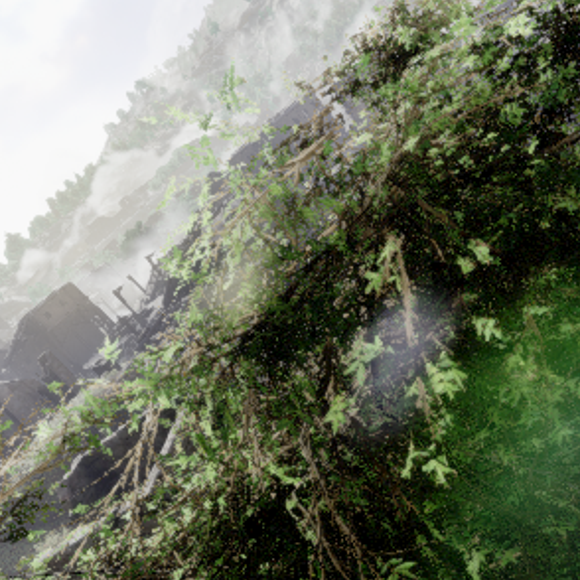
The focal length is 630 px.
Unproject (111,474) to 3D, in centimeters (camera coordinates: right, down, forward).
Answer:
(-599, 629, 2128)

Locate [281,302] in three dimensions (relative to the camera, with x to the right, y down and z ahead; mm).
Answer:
(-20, 38, 1663)

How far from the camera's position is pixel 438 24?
13.9 ft

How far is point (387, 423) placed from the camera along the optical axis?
6.37 ft

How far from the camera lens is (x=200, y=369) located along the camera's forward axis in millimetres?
1541

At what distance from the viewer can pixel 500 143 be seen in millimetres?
2060

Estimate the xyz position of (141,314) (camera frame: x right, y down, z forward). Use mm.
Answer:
(-16417, 2943, 70586)

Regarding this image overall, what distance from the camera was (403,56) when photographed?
4609 millimetres

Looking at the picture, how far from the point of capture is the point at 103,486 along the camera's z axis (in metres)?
21.2

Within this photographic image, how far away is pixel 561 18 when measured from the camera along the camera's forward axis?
4.17 m

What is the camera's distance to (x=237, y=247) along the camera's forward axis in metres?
1.74

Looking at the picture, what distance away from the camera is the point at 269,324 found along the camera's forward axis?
67.9 inches
